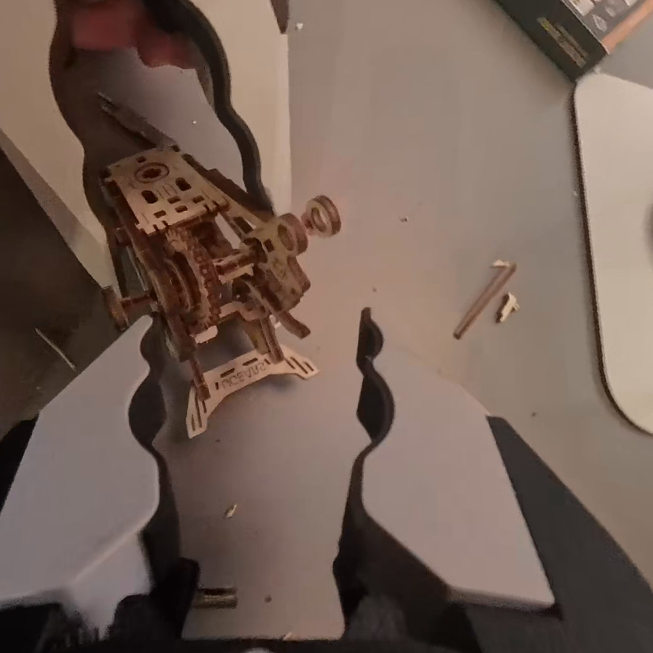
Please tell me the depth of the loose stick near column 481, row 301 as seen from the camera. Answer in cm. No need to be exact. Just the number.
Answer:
24
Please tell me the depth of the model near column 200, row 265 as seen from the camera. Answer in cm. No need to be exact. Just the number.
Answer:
14
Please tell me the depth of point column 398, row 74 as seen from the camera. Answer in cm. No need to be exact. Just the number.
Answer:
28
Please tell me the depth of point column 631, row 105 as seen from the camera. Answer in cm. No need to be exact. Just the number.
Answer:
33
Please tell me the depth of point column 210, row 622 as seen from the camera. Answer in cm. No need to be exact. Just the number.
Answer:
16
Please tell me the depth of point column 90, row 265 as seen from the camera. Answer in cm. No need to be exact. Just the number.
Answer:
14
